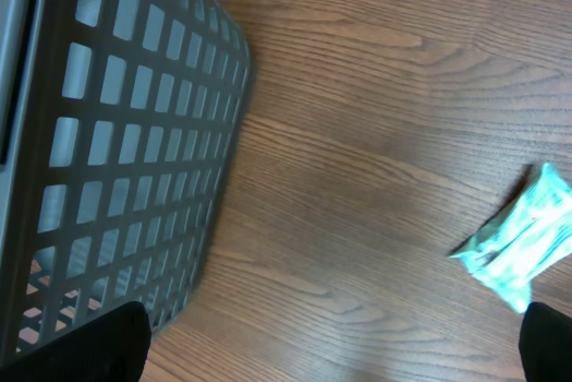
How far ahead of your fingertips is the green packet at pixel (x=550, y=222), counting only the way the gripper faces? 20.5 cm
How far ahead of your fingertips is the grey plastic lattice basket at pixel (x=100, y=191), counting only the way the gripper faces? 12.2 cm
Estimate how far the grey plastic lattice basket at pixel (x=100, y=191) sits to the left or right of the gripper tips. 13.8 cm to the left
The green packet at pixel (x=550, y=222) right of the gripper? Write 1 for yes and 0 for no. 1
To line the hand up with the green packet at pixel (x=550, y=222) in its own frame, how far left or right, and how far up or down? 20.1 cm to the right, then 8.7 cm down
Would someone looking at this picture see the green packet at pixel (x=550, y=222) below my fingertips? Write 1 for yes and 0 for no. 0
